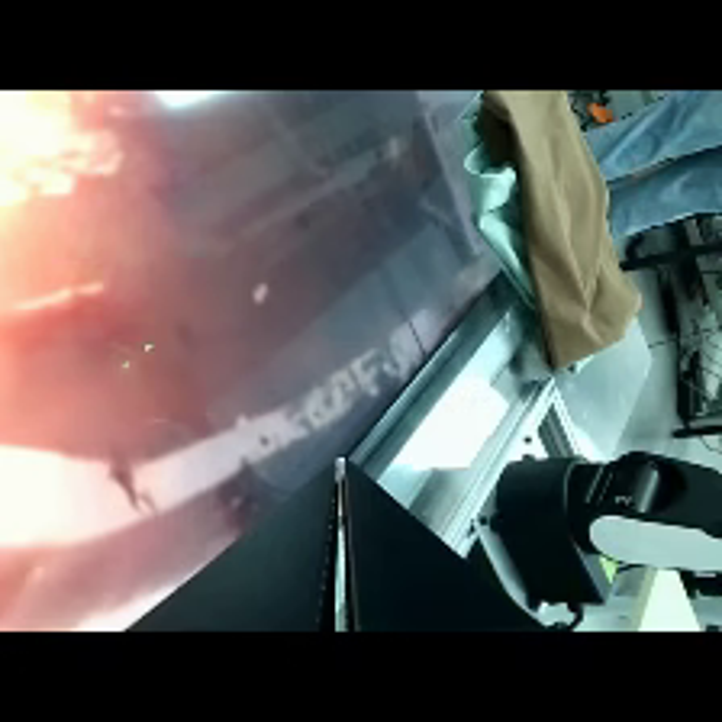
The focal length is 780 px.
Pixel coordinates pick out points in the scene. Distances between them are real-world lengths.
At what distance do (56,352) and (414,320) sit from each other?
14.54 inches

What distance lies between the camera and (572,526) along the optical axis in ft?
2.249

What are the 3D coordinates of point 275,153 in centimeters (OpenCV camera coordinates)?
(-4.8, -17.3, 60.8)

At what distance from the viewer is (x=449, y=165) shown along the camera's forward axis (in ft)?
2.674

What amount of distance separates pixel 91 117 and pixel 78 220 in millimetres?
70

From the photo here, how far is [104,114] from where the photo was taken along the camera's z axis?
48.9cm

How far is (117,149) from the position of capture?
49.2 centimetres

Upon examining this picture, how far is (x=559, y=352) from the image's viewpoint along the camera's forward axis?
884 millimetres

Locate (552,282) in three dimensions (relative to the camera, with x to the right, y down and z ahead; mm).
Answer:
(242, -102, 865)

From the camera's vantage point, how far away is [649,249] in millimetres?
3017

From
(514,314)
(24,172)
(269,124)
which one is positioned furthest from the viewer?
(514,314)

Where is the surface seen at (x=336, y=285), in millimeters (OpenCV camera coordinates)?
(1, -73, 645)

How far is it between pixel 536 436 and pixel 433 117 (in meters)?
0.354

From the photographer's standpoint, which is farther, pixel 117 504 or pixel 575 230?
pixel 575 230

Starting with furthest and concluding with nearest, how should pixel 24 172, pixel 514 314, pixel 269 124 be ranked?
pixel 514 314 → pixel 269 124 → pixel 24 172

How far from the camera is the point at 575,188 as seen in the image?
2.918ft

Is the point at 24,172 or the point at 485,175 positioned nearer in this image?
the point at 24,172

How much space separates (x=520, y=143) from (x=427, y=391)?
0.292m

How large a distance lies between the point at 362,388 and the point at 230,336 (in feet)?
0.487

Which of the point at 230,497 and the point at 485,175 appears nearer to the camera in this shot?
the point at 230,497

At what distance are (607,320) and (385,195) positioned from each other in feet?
1.131

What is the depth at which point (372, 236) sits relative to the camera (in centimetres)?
69.3

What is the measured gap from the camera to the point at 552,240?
84.6cm
